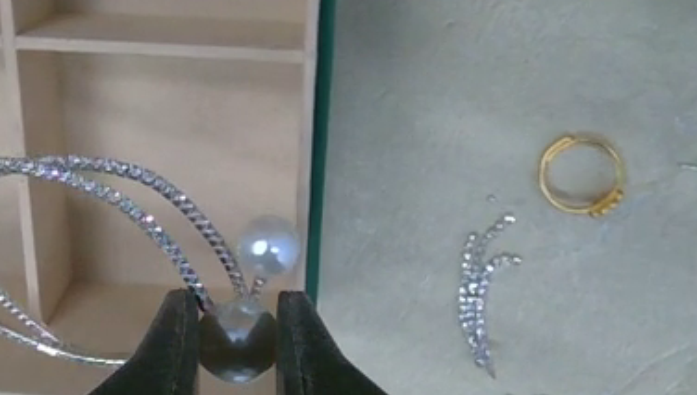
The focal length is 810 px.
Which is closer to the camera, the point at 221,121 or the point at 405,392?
the point at 221,121

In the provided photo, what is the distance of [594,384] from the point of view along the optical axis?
0.263 metres

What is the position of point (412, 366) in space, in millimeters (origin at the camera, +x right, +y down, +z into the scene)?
(20, 54, 259)

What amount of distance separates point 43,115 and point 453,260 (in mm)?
124

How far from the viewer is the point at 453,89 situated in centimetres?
22.3

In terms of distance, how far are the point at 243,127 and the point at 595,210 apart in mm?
101

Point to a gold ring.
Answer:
(581,171)

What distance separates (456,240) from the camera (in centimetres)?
24.1

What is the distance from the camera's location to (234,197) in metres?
0.229

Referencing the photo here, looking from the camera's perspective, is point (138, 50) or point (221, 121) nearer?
point (138, 50)

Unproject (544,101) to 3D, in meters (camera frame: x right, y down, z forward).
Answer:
(0.052, -0.026, 0.225)

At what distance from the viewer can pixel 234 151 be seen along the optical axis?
0.224m

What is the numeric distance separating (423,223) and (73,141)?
103 mm

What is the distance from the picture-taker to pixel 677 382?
0.860 feet

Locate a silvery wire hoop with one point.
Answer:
[80, 165]

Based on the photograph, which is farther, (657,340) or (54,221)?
(657,340)

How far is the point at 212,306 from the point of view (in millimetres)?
143

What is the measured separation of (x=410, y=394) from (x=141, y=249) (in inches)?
3.90

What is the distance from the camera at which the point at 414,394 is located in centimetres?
26.4
